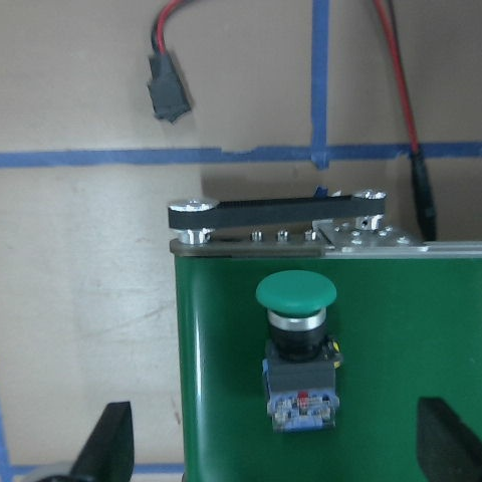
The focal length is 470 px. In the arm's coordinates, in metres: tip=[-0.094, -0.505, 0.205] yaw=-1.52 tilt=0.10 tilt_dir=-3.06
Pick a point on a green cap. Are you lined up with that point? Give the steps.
Green cap: pixel (295, 293)
Spot straight below the gripper: (258, 313)
Gap right in the image ~ 0.018 m
Gap up in the image ~ 0.015 m
Image right, in the arm's axes = (cos(yaw), sin(yaw)) = (cos(-1.52), sin(-1.52)) = (0.051, -0.999)
Image up, in the arm's axes = (-sin(yaw), cos(yaw)) = (0.999, 0.051)
Move = gap right * image right + gap up * image up = 0.018 * (0.051, -0.999) + 0.015 * (0.999, 0.051) = (0.016, -0.017) m
New position = tip + move = (-0.094, -0.505) + (0.016, -0.017) = (-0.078, -0.522) m
Length of the move = sqrt(0.016**2 + (-0.017)**2) = 0.023 m
Lined up (within 0.02 m)? 0.023 >= 0.02, so no
